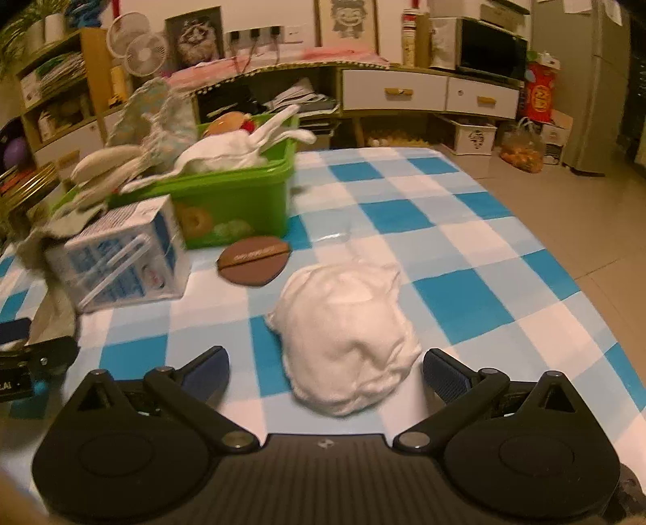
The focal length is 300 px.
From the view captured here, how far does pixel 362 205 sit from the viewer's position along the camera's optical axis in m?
0.274

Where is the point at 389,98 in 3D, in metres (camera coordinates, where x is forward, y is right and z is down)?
(1.004, 0.249, -0.713)

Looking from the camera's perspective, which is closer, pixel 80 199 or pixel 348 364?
pixel 348 364

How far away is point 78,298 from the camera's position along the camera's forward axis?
175 mm

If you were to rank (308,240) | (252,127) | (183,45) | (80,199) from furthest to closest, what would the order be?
(183,45) → (252,127) → (308,240) → (80,199)

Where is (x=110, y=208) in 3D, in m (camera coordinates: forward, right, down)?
(0.180, -0.162, -0.055)

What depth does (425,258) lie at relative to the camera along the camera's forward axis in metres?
0.216

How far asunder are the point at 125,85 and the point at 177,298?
4.097ft

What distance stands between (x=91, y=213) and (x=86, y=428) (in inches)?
6.95

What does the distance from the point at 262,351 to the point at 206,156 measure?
0.152 m

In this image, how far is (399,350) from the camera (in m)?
0.122

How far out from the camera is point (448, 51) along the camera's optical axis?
912 mm

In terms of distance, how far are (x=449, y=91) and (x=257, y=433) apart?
53.93 inches

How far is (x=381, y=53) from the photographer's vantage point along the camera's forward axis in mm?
1089

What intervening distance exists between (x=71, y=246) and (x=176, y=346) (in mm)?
107

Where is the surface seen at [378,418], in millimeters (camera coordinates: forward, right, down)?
(130, 25, 65)

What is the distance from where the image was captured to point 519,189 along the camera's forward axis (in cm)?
100.1

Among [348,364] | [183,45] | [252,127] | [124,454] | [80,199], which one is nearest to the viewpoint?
[124,454]

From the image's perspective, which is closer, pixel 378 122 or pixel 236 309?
pixel 236 309

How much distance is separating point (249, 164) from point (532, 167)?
143.8 centimetres

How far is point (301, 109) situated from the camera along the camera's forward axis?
3.188ft

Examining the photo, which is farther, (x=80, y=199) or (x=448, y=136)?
(x=448, y=136)

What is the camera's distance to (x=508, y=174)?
110.0 cm
